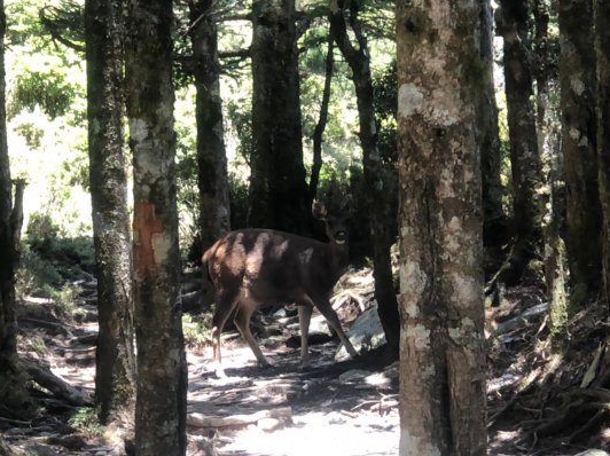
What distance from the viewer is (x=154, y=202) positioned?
709cm

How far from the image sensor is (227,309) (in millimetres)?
15102

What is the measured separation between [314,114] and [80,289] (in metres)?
15.2

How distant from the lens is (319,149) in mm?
21350

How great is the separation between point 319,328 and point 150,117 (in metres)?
10.7

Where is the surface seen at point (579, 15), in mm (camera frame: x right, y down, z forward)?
(2987, -2314, 10818)

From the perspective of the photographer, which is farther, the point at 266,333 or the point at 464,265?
the point at 266,333

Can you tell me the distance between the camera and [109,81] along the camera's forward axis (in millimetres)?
9316

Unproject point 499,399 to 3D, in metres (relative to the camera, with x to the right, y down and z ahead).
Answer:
(2.12, 1.87, 10.83)

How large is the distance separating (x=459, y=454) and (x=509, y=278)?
9743 millimetres

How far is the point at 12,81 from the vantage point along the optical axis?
29712 millimetres

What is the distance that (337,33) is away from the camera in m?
12.9

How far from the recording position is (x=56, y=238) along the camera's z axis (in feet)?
85.7

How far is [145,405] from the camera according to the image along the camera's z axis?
716 cm

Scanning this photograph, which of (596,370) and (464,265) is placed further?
(596,370)

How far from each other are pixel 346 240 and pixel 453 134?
989 centimetres

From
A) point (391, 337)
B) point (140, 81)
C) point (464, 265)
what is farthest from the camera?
point (391, 337)

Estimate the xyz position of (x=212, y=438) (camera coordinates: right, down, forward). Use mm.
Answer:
(-966, 2201, 10347)

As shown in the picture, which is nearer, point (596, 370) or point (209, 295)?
point (596, 370)

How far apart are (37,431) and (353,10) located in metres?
6.88

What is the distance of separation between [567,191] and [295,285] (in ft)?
17.9

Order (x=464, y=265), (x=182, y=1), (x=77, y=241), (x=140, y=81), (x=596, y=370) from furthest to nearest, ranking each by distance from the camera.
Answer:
(x=77, y=241), (x=182, y=1), (x=596, y=370), (x=140, y=81), (x=464, y=265)

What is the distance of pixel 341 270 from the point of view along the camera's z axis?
15526 mm
